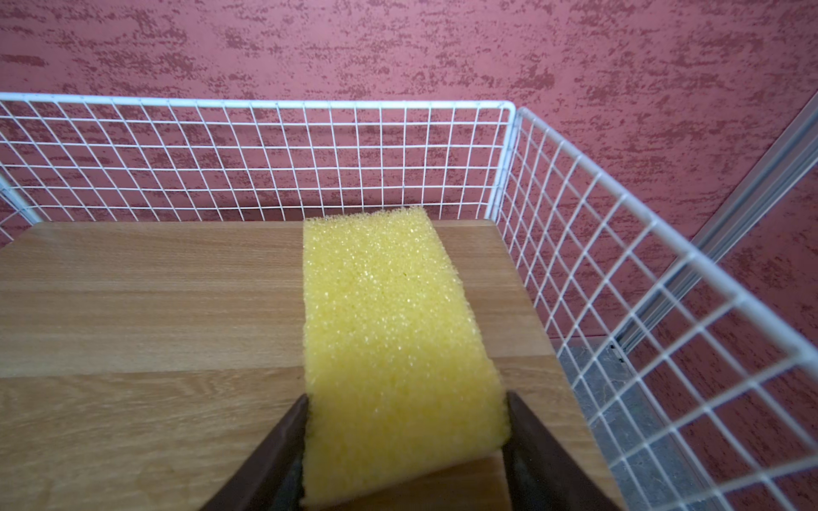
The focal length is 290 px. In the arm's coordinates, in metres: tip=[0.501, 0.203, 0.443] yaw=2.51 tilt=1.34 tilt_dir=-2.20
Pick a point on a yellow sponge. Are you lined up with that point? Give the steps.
Yellow sponge: at (380, 309)
Where the gripper would land if it went straight down: (400, 412)
Gap right in the picture ~ -0.007 m
Gap up in the picture ~ 0.027 m
Picture right, in the arm's axes = (cos(yaw), sin(yaw)) = (cos(2.51), sin(2.51)) = (-0.807, 0.590)
Picture up, in the arm's axes = (-sin(yaw), cos(yaw)) = (-0.590, -0.807)
Move = gap right * picture right + gap up * picture up = -0.007 * (-0.807, 0.590) + 0.027 * (-0.590, -0.807) = (-0.010, -0.026) m
New position = tip + move = (0.501, 0.203) + (-0.010, -0.026) = (0.491, 0.177) m
Length of the move = sqrt((-0.010)**2 + (-0.026)**2) = 0.028 m
Lined up (within 0.02 m)? 0.028 >= 0.02, so no
